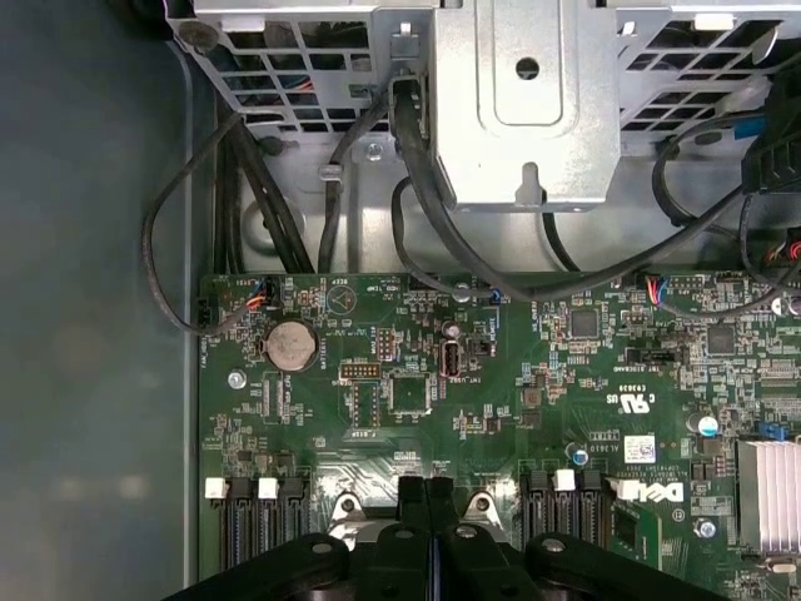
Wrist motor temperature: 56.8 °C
<question>What depth would a depth sensor at the camera report for the finned heat sink seen at 766,495 (cm)?</question>
<answer>19.6 centimetres.</answer>
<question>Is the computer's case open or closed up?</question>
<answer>The case is open, with its insides exposed.</answer>
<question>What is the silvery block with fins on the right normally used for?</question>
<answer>Drawing heat away from a chip</answer>
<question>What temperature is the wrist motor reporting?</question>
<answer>56.8 °C</answer>
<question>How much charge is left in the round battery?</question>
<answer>Can't tell from the photo</answer>
<question>Before I pick it up, is the coin battery seen at 290,342 wider than 4 centimetres? Return a boolean.</question>
<answer>False</answer>
